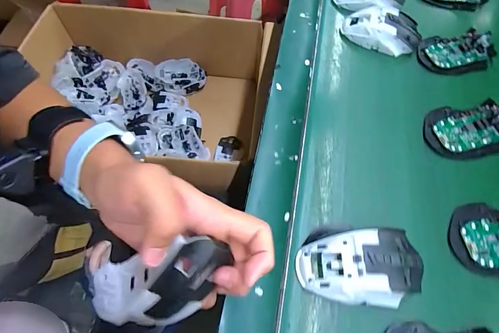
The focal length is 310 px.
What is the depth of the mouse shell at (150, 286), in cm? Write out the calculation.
Edges: (85, 271), (233, 261)
Actual size ≈ 10.2 cm
Size in pixels = sqrt((233 - 85)^2 + (271 - 261)^2) = 148 px
Distance = focal length * actual size / size in pixels = 310 * 10.2 / 148 = 21.4 cm
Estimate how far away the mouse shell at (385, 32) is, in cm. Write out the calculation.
Edges: (344, 18), (419, 42)
Actual size ≈ 12.0 cm
Size in pixels = sqrt((419 - 344)^2 + (42 - 18)^2) = 79 px
Distance = focal length * actual size / size in pixels = 310 * 12.0 / 79 = 47.1 cm
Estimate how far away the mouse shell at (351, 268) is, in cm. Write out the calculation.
Edges: (295, 261), (423, 270)
Actual size ≈ 12.4 cm
Size in pixels = sqrt((423 - 295)^2 + (270 - 261)^2) = 128 px
Distance = focal length * actual size / size in pixels = 310 * 12.4 / 128 = 30.0 cm
